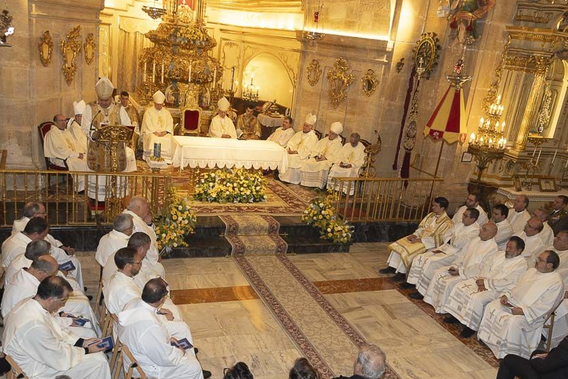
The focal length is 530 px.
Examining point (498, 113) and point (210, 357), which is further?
point (498, 113)

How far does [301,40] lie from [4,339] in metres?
10.8

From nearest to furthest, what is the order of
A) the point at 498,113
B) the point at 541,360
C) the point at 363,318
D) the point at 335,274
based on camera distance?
the point at 541,360
the point at 363,318
the point at 335,274
the point at 498,113

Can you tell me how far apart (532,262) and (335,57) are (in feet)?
23.7

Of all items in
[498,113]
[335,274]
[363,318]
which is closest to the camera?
[363,318]

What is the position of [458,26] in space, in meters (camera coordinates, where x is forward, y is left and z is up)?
(10.42, -3.34, 3.10)

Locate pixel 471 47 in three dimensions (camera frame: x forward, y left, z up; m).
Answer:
(10.97, -3.80, 2.85)

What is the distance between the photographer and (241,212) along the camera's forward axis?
32.2ft

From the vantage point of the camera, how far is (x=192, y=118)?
13.1m

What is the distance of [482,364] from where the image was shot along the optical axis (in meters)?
6.57

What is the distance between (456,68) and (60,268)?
767 cm

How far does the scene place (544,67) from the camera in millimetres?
10838

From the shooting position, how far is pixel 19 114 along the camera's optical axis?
937cm

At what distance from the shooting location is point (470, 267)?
764cm

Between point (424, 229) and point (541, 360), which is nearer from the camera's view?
point (541, 360)

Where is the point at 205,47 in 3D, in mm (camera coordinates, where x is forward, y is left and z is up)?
(13552, 1977, 3550)

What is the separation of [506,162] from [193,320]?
311 inches

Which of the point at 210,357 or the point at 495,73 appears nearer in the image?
the point at 210,357

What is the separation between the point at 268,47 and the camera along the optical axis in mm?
16260

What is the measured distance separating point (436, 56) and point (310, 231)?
5.12m

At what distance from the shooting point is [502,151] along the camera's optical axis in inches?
383

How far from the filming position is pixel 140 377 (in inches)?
197

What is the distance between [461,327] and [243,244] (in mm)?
3736
